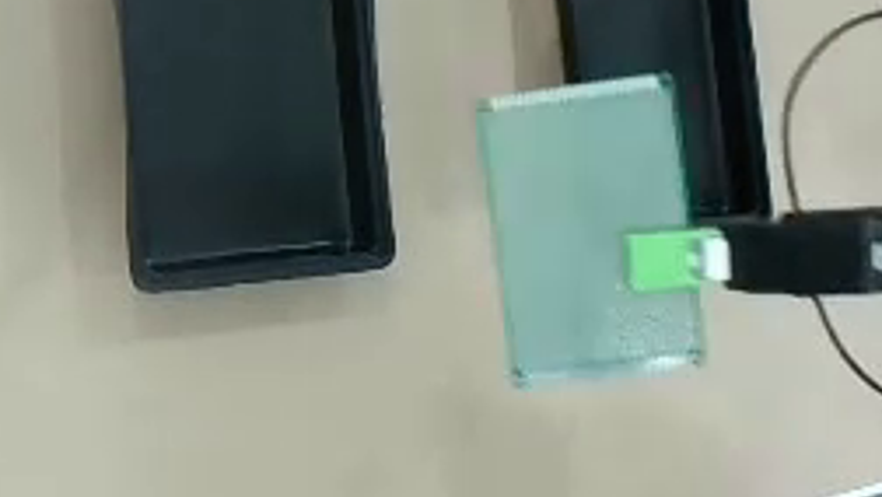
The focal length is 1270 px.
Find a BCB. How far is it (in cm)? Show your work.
Position in the image: (568, 194)
Opposite edges: (573, 84), (610, 375)
Size in pixels = sqrt((610 - 573)^2 + (375 - 84)^2) = 293 px
Real size: about 12.0 cm
Distance = focal length * real size / size in pixels = 1270 * 12.0 / 293 = 52.0 cm
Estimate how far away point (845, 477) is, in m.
0.845
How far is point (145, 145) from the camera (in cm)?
62.0
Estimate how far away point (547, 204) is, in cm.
51.6
